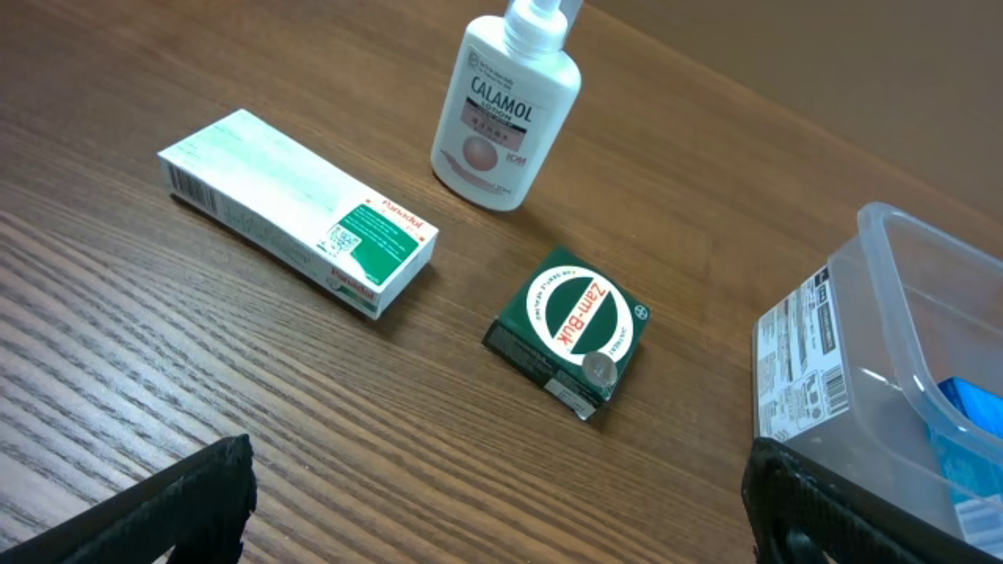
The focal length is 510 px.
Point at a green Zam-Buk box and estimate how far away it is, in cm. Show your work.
Location: (566, 331)
Edge pixels: (520, 290), (624, 370)
Size in the image = sqrt((624 - 520)^2 + (370 - 290)^2) = 131 px
Real size: about 6.1 cm
Distance from the camera = focal length * real size / size in the image = 510 * 6.1 / 131 = 23.7 cm
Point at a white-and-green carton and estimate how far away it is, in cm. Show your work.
Location: (242, 171)
Edge pixels: (267, 249), (322, 160)
Size in the image = sqrt((322 - 267)^2 + (249 - 160)^2) = 105 px
Real size: about 5.1 cm
Distance from the camera = focal length * real size / size in the image = 510 * 5.1 / 105 = 24.8 cm
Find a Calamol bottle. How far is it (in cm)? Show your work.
Location: (517, 77)
Edge pixels: (452, 81), (567, 113)
Size in the image = sqrt((567 - 452)^2 + (113 - 81)^2) = 119 px
Real size: about 6.1 cm
Distance from the camera = focal length * real size / size in the image = 510 * 6.1 / 119 = 26.1 cm
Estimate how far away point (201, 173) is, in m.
0.22
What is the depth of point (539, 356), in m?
0.23
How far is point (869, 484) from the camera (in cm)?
20.7
